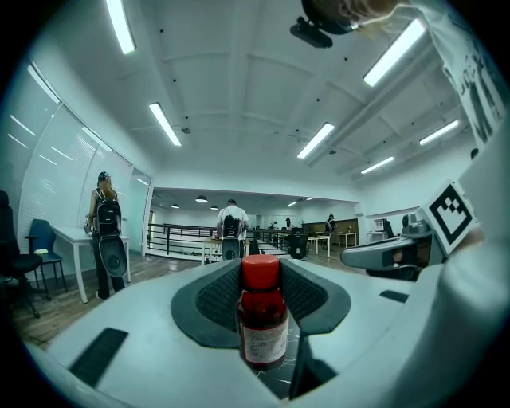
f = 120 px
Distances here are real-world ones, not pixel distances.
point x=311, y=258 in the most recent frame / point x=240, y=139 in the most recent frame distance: 4.44 m
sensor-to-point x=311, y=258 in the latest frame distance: 3.59 m
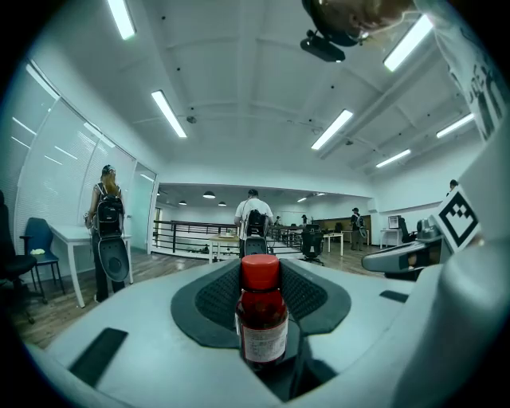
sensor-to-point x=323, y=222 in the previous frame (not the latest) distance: 5.52 m
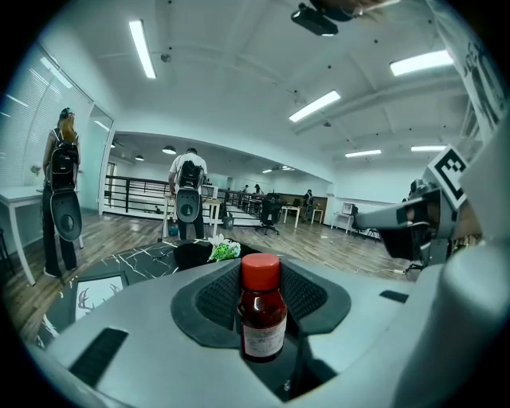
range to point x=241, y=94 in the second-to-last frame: 2.04 m
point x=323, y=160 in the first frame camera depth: 3.93 m
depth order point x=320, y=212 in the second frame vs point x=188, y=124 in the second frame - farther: point x=320, y=212 in the second frame
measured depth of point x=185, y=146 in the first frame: 3.34 m
